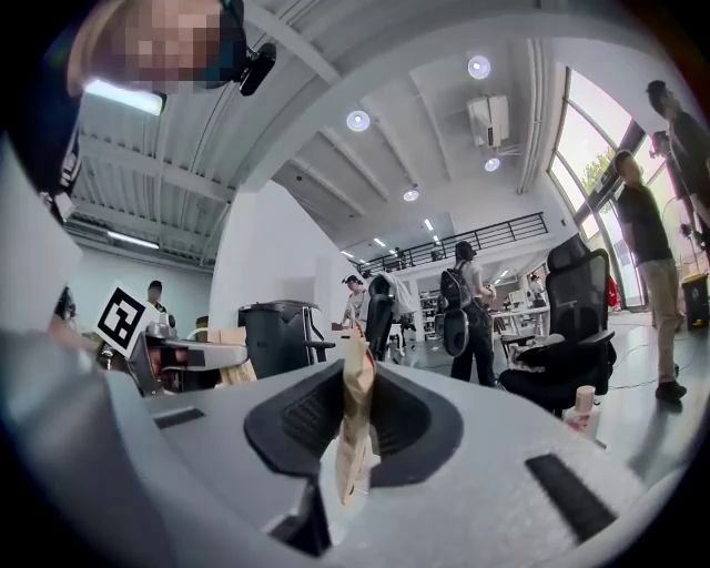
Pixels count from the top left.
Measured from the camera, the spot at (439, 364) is 2.50 metres away.
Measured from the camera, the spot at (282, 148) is 1.20 metres away.
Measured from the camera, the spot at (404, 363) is 2.97 metres away.
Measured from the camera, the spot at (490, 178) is 4.30 metres away.
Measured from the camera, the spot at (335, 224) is 7.49 metres away.
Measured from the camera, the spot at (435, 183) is 5.46 metres away.
